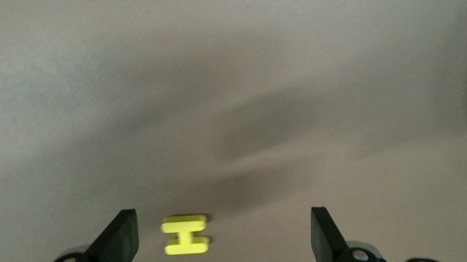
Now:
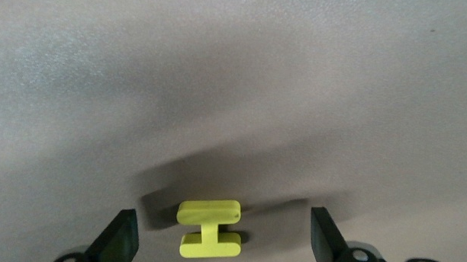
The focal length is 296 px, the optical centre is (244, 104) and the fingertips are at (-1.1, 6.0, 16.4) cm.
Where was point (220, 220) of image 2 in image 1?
[191, 229]
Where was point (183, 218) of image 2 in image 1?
[166, 228]
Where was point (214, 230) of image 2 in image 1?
[188, 235]
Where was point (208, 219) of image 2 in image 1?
[183, 228]
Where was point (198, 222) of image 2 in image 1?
[176, 231]
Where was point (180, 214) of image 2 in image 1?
[163, 226]
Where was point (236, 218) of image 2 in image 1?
[203, 226]
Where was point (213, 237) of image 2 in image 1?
[188, 240]
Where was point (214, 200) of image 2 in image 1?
[187, 215]
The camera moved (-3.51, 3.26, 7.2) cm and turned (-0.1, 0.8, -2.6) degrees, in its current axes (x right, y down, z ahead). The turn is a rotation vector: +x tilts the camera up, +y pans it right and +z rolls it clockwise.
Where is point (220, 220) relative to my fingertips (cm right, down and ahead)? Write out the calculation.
Same point in image 1: (191, 229)
Lens distortion: small
With the camera's turn undone = (191, 229) rotated by (0.1, -0.8, 2.6) degrees = (181, 226)
Shift in x = 181 − 220 = -39 px
Pixels from centre = 181 − 244 = -63 px
Depth = (focal length × move right − pixels from centre × move ahead) ÷ shift = (296 × (-3.51) − (-63) × 7.2) ÷ (-39) = (-1038.96 − (-453.6)) ÷ (-39) = -585.36 ÷ (-39) = 15.0 cm
Right of the camera = (x − centre x) × depth ÷ focal length = (220 − 244) × 15.0 ÷ 296 = -1.2 cm
Down from the camera = (y − centre y) × depth ÷ focal length = (220 − 104) × 15.0 ÷ 296 = 5.9 cm
From the fingertips = (right, down, depth) − fingertips = (-1.2, 5.9, 15.0) − (-1.1, 6.0, 16.4) = (-0.1, -0.1, -1.4) cm
Between the fingers? yes
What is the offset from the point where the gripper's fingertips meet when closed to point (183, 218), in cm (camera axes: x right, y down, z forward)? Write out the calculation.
Same point in image 1: (166, 228)
Lens distortion: small
With the camera's turn undone = (166, 228) rotated by (0.1, -0.8, 2.6) degrees = (156, 224)
Shift in x = 156 − 183 = -27 px
Pixels from centre = 156 − 244 = -88 px
Depth = (focal length × move right − pixels from centre × move ahead) ÷ shift = (296 × (-3.51) − (-88) × 7.2) ÷ (-27) = (-1038.96 − (-633.6)) ÷ (-27) = -405.36 ÷ (-27) = 15.0 cm
Right of the camera = (x − centre x) × depth ÷ focal length = (183 − 244) × 15.0 ÷ 296 = -3.1 cm
Down from the camera = (y − centre y) × depth ÷ focal length = (218 − 104) × 15.0 ÷ 296 = 5.8 cm
From the fingertips = (right, down, depth) − fingertips = (-3.1, 5.8, 15.0) − (-1.1, 6.0, 16.4) = (-2.0, -0.2, -1.4) cm
Between the fingers? maybe
